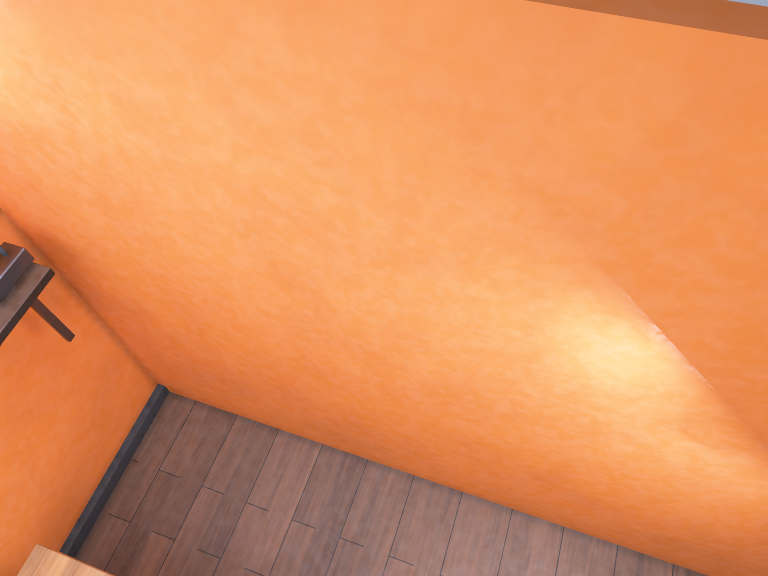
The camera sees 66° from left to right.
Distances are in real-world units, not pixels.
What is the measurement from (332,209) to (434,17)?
53.4 cm

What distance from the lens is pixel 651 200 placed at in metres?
0.962

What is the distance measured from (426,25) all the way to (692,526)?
208.6cm

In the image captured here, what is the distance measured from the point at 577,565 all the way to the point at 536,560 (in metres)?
0.179

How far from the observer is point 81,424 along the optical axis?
256.5 centimetres

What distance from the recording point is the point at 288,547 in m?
2.702

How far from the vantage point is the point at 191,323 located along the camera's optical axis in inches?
85.28

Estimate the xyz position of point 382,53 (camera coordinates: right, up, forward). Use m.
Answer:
(-0.002, 0.359, 0.903)

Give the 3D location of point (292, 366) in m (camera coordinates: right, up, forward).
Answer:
(-0.338, -0.290, 2.179)

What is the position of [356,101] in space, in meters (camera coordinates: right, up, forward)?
(-0.047, 0.316, 1.002)

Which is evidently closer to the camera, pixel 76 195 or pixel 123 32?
pixel 123 32

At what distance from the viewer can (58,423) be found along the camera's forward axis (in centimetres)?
242.1

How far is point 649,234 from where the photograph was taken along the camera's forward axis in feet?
3.366

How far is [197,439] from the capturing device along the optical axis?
9.805 feet

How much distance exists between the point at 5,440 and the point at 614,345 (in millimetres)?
2128

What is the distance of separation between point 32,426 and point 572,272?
2.132 metres

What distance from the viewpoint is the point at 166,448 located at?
296.9 centimetres

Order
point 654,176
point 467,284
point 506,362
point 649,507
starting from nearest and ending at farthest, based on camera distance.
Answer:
point 654,176 < point 467,284 < point 506,362 < point 649,507

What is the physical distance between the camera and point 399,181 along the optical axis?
1.133 metres

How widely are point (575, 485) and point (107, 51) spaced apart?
2.029 metres

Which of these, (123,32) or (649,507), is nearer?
(123,32)

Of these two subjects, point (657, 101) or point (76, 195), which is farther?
point (76, 195)

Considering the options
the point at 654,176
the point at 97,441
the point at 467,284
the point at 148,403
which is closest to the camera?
the point at 654,176
